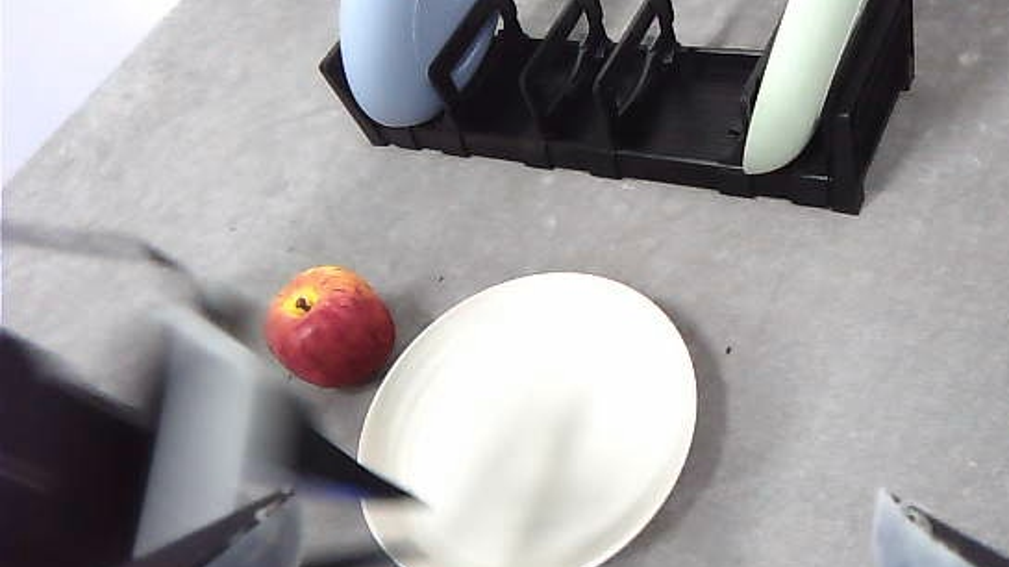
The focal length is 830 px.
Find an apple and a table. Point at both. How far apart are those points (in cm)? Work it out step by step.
Apple: at (330, 327), depth: about 50.1 cm
Table: at (963, 336), depth: about 43.5 cm
Gap across the image: about 35.1 cm
Depth gap = 50.1 - 43.5 = 6.6 cm
Total distance = sqrt(gap across the image^2 + depth gap^2) = sqrt(35.1^2 + 6.6^2) = 35.7 cm
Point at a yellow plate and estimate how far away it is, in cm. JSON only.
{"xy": [539, 430], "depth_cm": 48.4}
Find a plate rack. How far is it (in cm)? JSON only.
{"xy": [630, 95], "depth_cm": 57.8}
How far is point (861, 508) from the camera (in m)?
0.41
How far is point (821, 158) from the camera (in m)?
0.49
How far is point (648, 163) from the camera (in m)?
0.55
